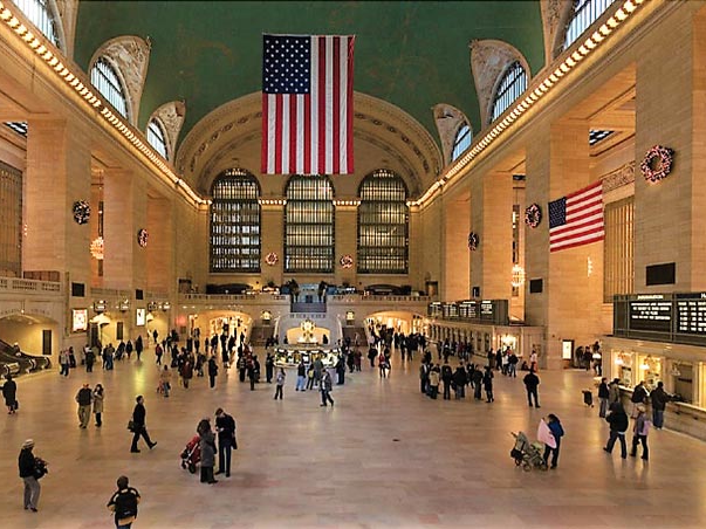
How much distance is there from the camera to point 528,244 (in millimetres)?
28694

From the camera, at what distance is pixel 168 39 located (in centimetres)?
2457

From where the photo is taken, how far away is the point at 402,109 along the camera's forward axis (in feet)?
143

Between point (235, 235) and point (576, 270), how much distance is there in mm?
34886

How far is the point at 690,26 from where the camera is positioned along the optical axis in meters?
16.5

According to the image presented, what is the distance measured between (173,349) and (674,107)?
2004cm

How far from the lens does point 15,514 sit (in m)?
7.57

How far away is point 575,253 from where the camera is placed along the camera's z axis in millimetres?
26602

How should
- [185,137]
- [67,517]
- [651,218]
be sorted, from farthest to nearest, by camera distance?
[185,137], [651,218], [67,517]

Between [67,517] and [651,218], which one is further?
[651,218]

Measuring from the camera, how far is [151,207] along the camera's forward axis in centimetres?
4138

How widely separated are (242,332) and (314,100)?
24.8m

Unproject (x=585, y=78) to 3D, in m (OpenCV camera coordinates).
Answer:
(8.62, -6.91, 23.11)

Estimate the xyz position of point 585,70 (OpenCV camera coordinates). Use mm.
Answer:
(8595, -7191, 23042)

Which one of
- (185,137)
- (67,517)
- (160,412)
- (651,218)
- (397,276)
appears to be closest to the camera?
(67,517)

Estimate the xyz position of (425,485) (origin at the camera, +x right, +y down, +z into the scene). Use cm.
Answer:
(109, 337, 929)

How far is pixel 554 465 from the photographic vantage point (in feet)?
34.0

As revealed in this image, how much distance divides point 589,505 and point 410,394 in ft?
32.0

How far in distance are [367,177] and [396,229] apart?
18.4ft

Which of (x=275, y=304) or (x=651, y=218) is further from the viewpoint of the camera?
(x=275, y=304)

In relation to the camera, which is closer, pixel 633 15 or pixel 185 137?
pixel 633 15

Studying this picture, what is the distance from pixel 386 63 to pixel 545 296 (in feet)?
56.0

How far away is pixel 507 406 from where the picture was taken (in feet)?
53.9
